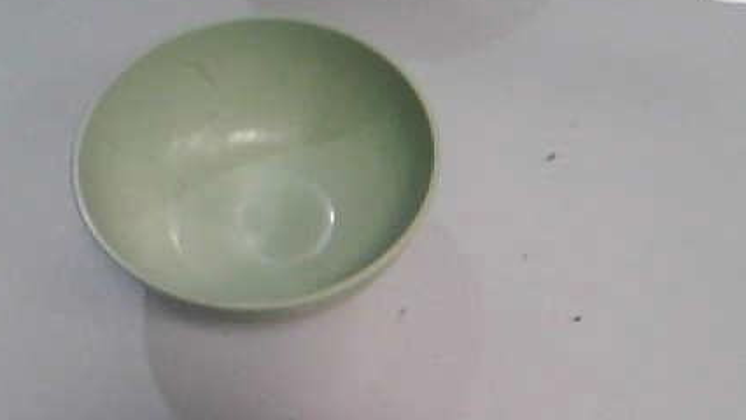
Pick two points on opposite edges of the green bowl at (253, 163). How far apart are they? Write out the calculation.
Physical size ≈ 13.6 cm
Edge pixels: (74, 165), (435, 165)
Size in pixels = 435 - 74 = 361 px
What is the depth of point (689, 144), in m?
0.400
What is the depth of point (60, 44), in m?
0.423
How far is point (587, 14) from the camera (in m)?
0.439
